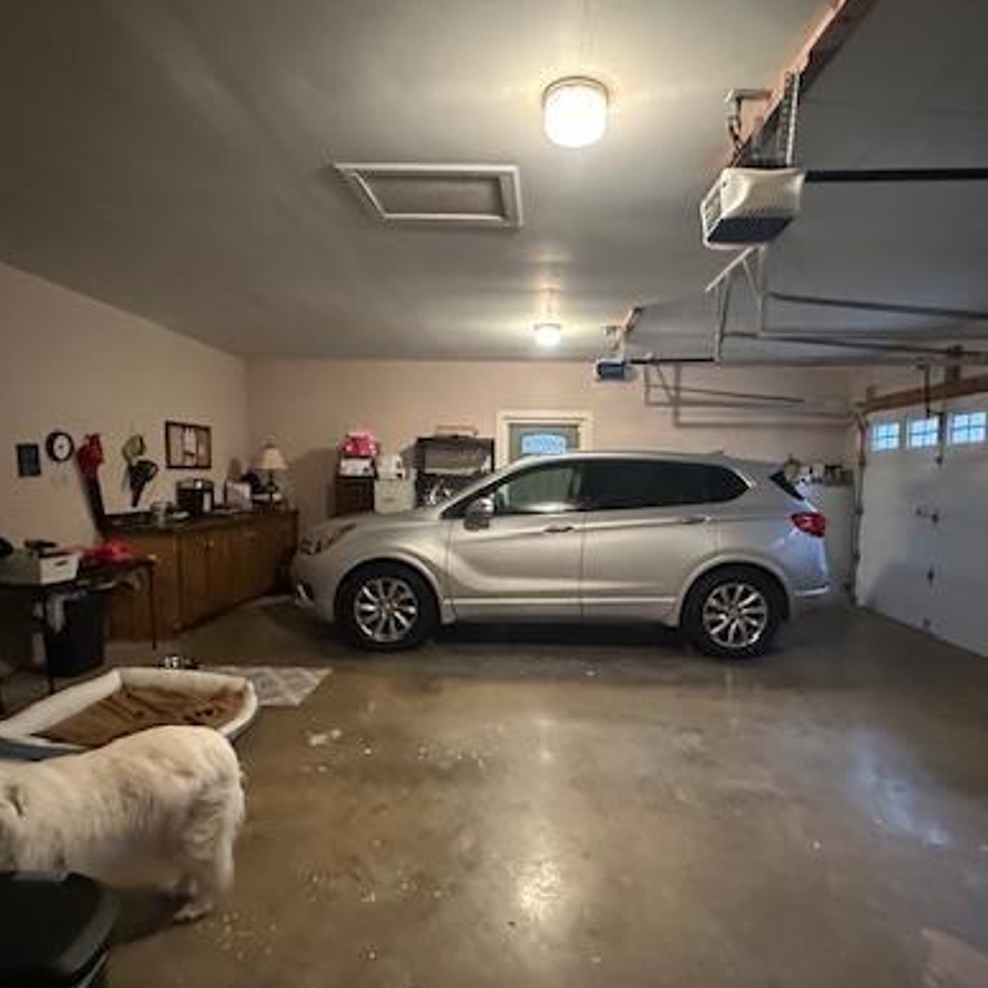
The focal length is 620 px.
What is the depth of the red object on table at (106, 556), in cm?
398.6
